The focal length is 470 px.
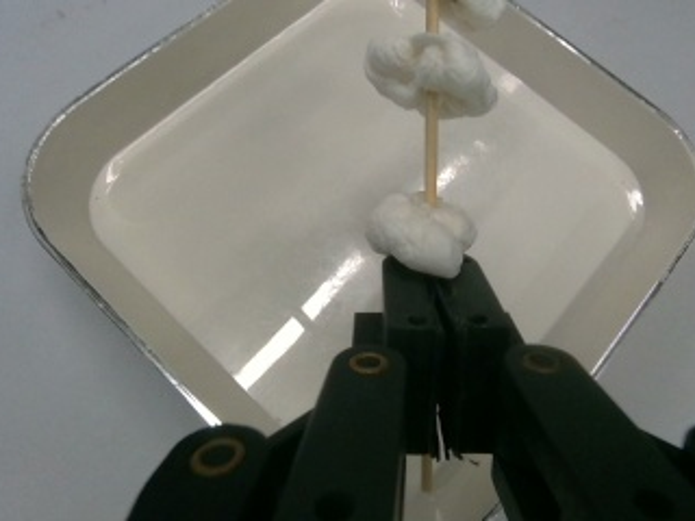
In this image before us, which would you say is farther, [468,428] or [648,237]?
[648,237]

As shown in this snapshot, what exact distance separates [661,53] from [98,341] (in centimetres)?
21.4

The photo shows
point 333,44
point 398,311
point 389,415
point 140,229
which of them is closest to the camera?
point 389,415

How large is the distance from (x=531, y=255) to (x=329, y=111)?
0.257ft

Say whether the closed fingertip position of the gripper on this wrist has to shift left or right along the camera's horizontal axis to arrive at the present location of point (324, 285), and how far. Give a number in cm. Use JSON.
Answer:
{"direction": "left", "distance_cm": 2.3}

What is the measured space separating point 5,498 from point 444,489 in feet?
0.348

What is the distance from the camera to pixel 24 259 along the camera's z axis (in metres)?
0.138

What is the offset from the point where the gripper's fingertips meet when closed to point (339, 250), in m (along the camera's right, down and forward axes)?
(-0.019, -0.010, 0.026)

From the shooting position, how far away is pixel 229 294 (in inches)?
5.26

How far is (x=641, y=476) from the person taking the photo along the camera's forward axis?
0.157 feet

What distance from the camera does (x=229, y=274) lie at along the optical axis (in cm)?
13.5

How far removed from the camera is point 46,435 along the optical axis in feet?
0.405

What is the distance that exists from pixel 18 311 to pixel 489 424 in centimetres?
12.7

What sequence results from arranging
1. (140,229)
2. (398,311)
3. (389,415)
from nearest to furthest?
(389,415) < (398,311) < (140,229)

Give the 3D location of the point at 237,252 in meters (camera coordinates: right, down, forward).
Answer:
(-0.031, -0.002, 0.137)

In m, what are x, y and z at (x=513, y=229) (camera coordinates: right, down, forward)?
(0.051, -0.010, 0.142)

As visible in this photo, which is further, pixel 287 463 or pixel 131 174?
pixel 131 174

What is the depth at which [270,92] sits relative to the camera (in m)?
0.155

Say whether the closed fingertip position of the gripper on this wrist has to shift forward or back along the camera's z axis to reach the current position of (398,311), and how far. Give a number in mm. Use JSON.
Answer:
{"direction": "back", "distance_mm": 29}

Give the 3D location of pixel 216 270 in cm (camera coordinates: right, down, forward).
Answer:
(-3.7, 0.3, 13.6)

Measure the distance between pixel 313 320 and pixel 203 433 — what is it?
7.1 cm

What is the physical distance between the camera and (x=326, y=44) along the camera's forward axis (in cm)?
16.2

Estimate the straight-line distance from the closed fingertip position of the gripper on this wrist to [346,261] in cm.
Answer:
3.1

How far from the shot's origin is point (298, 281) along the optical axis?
13.5 cm

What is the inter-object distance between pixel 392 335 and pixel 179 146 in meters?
0.102

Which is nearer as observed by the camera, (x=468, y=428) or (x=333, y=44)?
(x=468, y=428)

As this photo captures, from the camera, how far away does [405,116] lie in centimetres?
15.4
